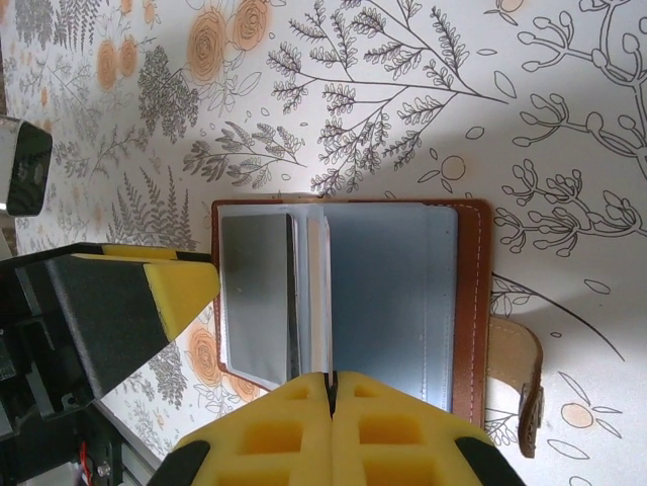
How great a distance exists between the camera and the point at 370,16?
15.9cm

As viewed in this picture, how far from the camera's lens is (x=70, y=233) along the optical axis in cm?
42.1

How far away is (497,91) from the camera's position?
130mm

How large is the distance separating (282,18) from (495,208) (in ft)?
0.45

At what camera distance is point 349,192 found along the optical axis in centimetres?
17.4

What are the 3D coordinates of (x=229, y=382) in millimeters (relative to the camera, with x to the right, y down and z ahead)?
(-61, 88, 247)

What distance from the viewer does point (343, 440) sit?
0.206 feet

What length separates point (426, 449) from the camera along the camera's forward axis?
0.198 feet

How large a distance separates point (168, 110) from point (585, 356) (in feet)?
0.88

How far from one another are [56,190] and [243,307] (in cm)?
35.6

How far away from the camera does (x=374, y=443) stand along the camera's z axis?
0.07 m

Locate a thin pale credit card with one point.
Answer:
(327, 294)

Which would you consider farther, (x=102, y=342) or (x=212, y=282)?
(x=212, y=282)

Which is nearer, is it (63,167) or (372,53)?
(372,53)

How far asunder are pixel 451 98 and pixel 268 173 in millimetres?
101

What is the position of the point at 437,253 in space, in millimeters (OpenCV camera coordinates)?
(40, 4, 141)

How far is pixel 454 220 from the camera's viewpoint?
0.448ft

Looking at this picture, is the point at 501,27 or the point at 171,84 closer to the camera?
the point at 501,27
